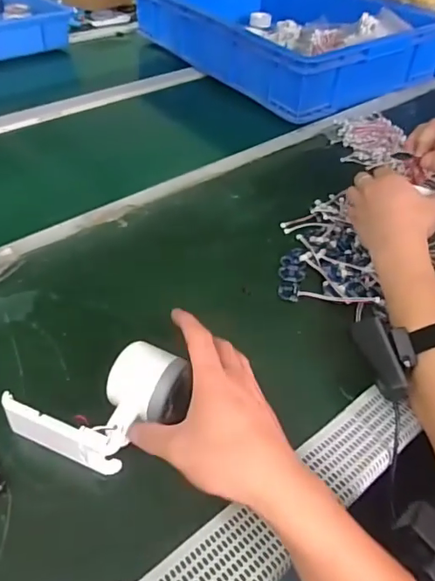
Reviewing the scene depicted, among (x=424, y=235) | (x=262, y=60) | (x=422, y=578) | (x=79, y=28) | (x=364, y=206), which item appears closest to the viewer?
(x=422, y=578)

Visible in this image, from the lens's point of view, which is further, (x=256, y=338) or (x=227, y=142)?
(x=227, y=142)

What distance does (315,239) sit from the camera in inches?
24.58

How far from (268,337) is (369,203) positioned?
184mm

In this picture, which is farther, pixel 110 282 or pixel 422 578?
pixel 110 282

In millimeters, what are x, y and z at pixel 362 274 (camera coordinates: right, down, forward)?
(163, -18, 564)

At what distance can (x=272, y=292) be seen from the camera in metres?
0.558

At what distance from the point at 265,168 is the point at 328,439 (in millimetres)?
431

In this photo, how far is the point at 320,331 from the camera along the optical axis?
1.716 feet

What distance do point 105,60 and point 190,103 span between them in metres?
0.271

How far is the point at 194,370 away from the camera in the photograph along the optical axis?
37.1cm

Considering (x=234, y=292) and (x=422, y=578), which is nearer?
(x=422, y=578)

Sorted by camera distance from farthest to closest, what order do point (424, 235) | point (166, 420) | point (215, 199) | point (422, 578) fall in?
point (215, 199), point (424, 235), point (166, 420), point (422, 578)

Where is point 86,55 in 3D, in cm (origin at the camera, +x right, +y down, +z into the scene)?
(-31.3, -56.3, 114.6)

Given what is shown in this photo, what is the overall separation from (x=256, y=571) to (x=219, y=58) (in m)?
0.889

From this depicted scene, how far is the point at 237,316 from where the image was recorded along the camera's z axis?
53.6 cm

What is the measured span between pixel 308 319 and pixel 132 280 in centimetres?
20.1

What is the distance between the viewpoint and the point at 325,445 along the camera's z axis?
0.429 meters

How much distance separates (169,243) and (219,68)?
53.6 centimetres

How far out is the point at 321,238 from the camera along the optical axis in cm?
62.7

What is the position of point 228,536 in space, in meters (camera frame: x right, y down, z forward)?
(0.008, 0.177, 0.366)

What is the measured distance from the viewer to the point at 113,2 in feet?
4.278

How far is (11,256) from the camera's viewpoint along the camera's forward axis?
542mm
